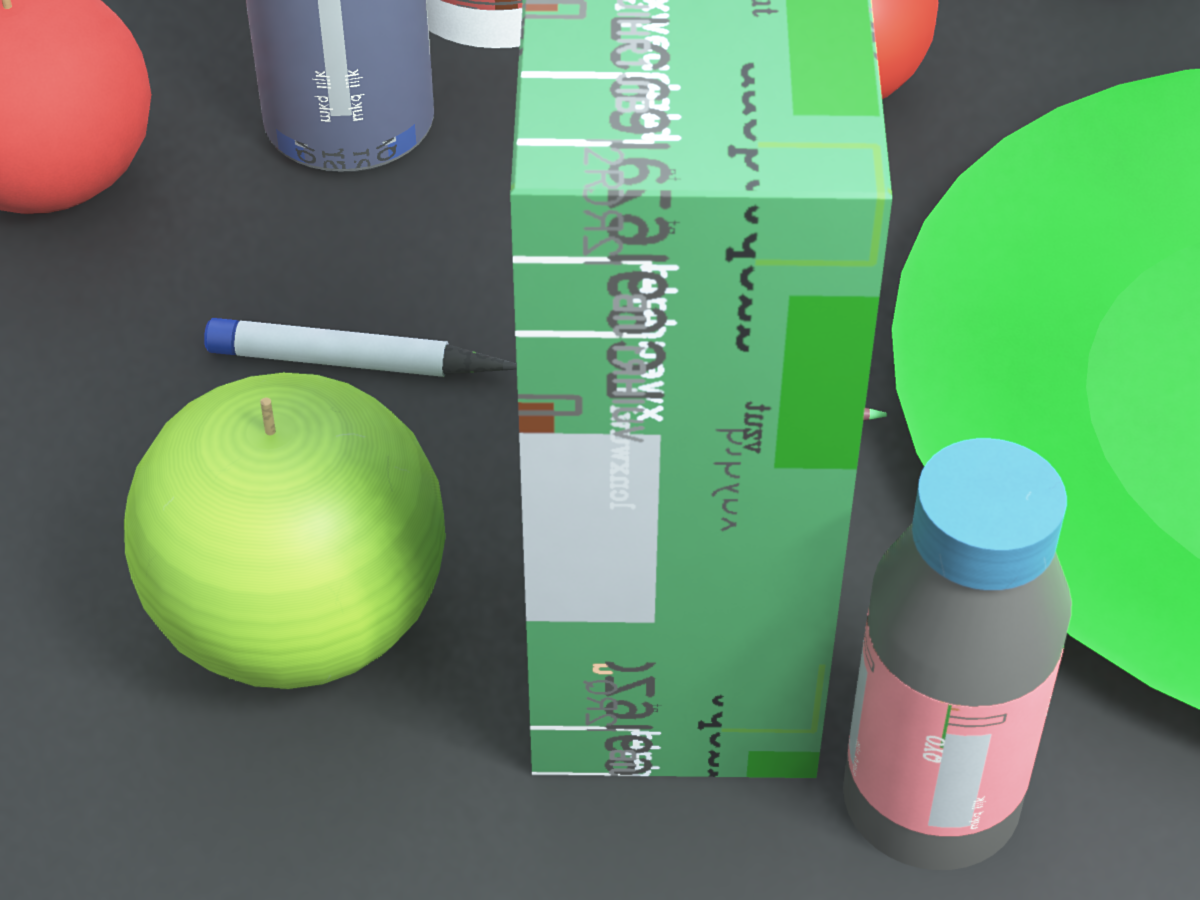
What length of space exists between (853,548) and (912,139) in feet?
0.548

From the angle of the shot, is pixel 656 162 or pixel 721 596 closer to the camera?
pixel 656 162

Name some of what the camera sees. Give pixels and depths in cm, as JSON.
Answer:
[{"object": "box", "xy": [691, 371], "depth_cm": 44.2}, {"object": "bottle", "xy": [959, 658], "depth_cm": 47.2}]

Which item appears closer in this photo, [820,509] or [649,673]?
[820,509]

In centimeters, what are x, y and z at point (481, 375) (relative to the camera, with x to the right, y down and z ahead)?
(-3.3, -2.1, 63.7)

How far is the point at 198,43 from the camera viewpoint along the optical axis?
28.97 inches

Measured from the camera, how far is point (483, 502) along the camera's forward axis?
60.6cm

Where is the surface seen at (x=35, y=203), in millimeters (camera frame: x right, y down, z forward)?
(-164, -71, 656)

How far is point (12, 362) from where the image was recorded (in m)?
0.640

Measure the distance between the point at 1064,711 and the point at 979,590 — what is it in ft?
0.361

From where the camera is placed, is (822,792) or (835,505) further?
(822,792)

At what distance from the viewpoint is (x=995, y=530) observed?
0.456 metres

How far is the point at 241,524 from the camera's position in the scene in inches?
20.31

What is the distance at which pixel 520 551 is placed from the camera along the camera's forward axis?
595 mm

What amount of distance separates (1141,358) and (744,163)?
25.8 cm

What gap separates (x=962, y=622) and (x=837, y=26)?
0.409ft

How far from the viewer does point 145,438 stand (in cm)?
62.1

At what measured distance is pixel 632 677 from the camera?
517 millimetres
